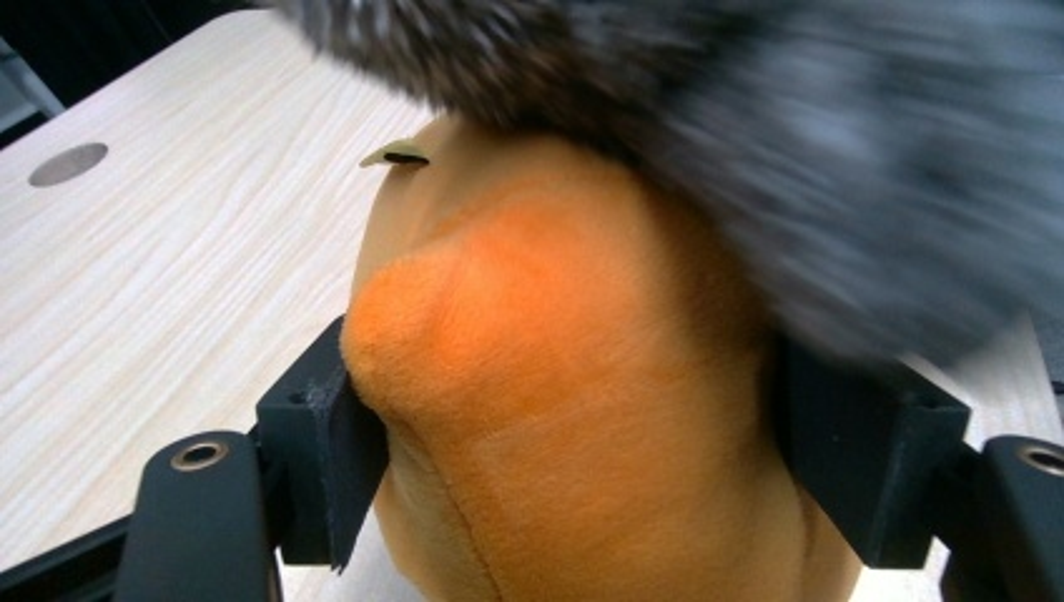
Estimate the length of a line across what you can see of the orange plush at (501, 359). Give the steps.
True size ≈ 5.6 cm
Opposite edges: (347, 359), (769, 359)
Size in the image = 769 - 347 = 422 px
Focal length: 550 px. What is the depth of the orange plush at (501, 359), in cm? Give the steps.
Distance = focal length * true size / size in the image = 550 * 5.6 / 422 = 7.3 cm
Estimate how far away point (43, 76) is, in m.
1.531
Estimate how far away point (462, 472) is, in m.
0.066
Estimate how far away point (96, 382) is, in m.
0.223
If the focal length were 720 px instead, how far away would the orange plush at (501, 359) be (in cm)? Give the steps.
Distance = focal length * true size / size in the image = 720 * 5.6 / 422 = 9.6 cm
